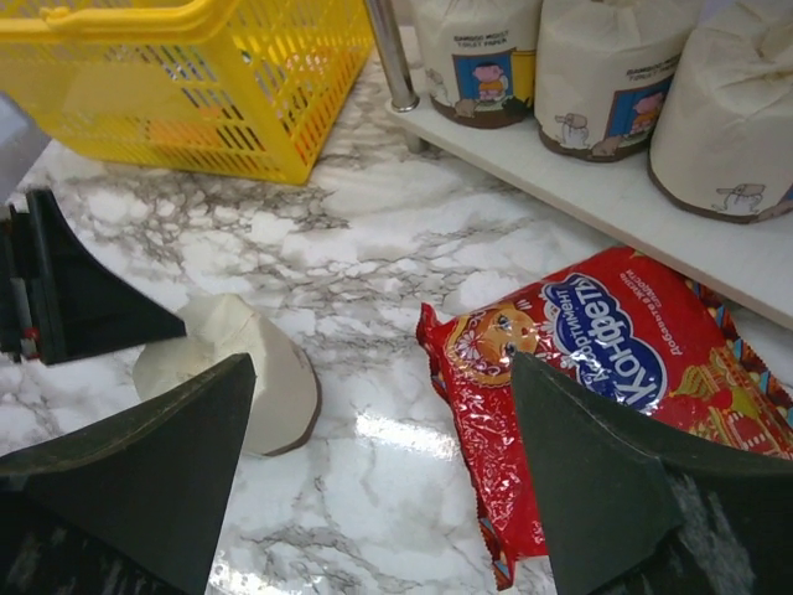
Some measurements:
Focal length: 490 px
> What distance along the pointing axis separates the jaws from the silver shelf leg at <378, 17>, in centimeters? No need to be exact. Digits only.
37
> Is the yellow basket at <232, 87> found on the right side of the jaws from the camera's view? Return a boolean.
False
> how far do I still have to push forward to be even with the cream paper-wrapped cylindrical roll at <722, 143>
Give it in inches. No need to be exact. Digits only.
7
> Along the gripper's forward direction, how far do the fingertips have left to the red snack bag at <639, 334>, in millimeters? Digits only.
126
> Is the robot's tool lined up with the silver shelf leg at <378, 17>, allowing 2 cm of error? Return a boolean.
False
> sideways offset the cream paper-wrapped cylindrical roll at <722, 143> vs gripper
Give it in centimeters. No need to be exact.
right by 21
